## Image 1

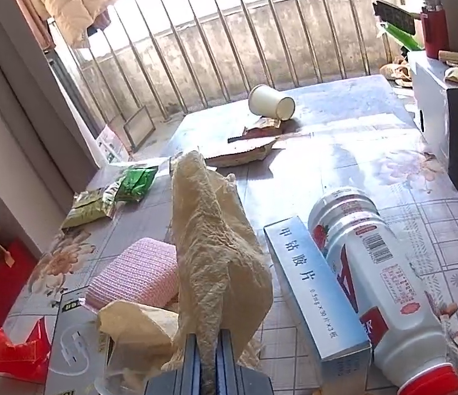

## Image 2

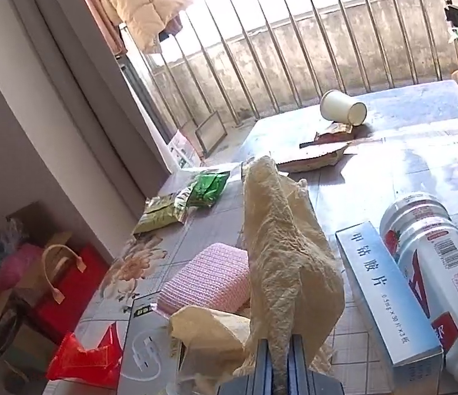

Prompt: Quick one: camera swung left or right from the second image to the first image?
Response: right

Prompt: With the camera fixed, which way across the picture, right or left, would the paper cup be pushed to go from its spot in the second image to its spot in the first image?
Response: left

